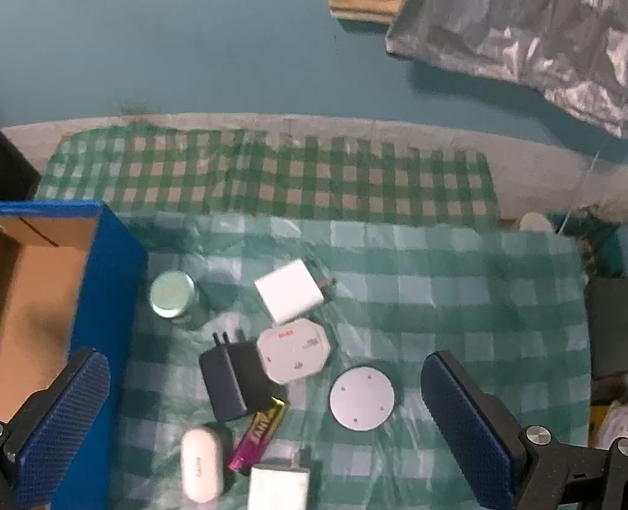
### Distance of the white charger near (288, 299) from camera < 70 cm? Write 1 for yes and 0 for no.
1

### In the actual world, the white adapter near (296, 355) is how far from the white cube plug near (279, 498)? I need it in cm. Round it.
13 cm.

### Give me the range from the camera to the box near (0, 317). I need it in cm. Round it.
34 cm.

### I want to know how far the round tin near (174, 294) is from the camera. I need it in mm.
303 mm.

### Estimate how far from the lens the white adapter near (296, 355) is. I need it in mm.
328 mm.

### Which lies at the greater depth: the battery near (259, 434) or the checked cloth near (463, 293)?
The checked cloth.

